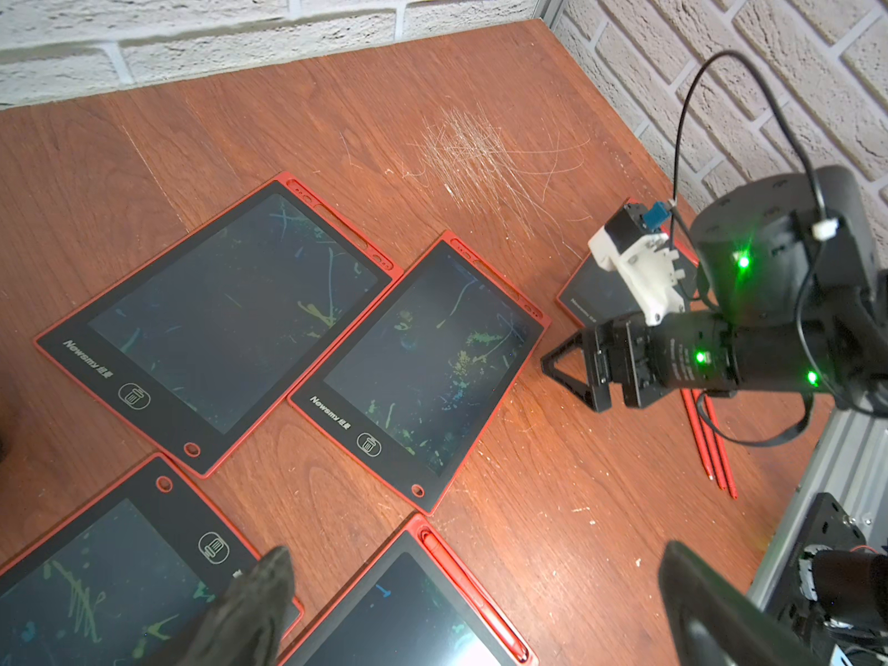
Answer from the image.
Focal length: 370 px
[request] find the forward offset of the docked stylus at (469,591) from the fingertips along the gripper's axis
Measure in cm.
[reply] 11.4
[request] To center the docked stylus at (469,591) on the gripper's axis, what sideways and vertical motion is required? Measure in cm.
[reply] left: 0.9; down: 20.3
